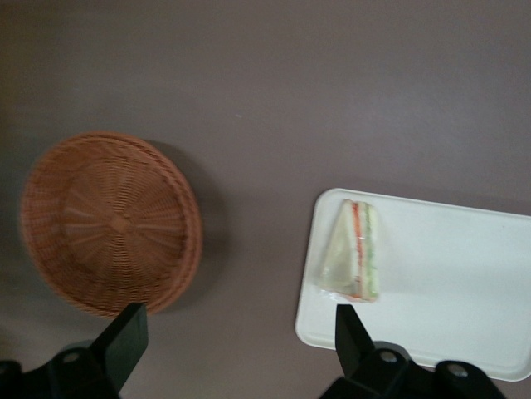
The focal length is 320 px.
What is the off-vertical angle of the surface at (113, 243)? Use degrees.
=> 89
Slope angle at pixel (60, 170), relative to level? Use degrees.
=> 55
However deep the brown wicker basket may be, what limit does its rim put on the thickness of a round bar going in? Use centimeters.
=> 26.4
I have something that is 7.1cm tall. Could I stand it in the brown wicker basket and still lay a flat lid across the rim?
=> No
